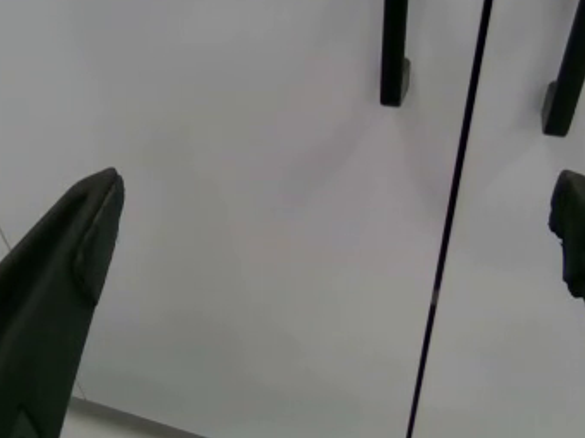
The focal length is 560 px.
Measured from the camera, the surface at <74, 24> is 33.9 cm away.
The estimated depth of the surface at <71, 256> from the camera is 9.7 cm.
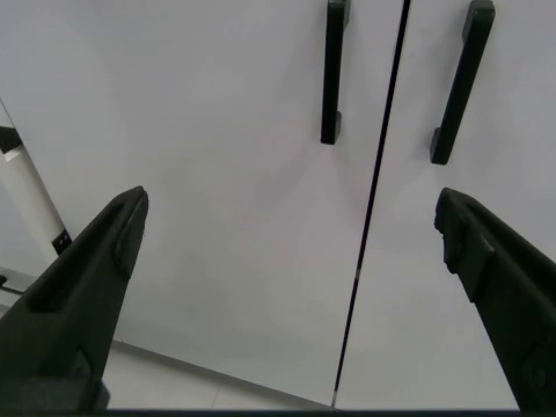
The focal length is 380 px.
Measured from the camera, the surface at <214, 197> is 38.7 cm away.
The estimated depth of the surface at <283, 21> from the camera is 26.0 cm.
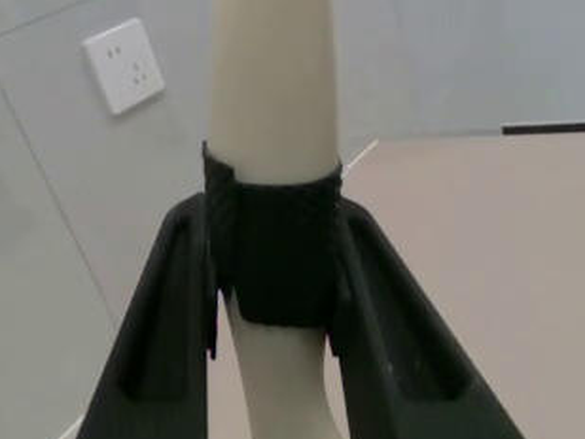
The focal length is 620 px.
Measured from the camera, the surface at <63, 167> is 58.4 cm away.
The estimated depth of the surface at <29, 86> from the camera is 55.1 cm.
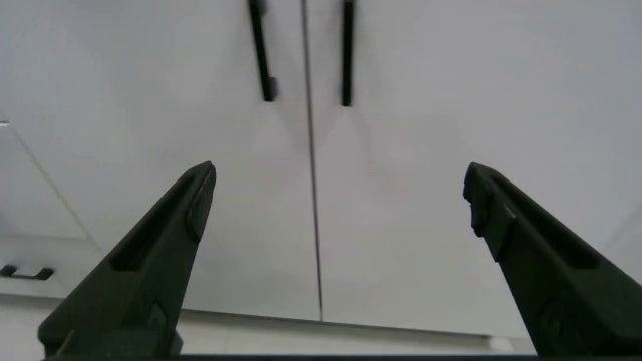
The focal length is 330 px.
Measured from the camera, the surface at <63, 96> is 38.1 cm away.
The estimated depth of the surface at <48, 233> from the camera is 56.6 cm.
